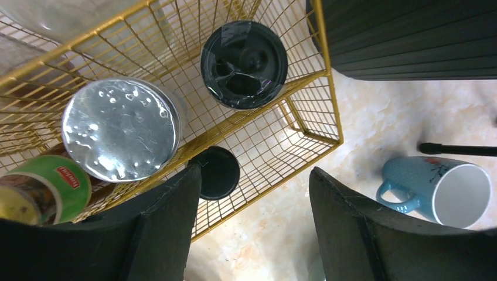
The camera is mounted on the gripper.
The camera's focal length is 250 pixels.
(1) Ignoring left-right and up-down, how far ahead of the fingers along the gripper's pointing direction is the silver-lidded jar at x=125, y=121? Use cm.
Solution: 1.1 cm
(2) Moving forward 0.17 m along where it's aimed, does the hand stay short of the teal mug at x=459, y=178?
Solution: No
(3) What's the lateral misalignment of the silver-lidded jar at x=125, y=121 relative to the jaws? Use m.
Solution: Left by 0.066 m
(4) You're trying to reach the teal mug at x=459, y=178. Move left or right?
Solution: Right
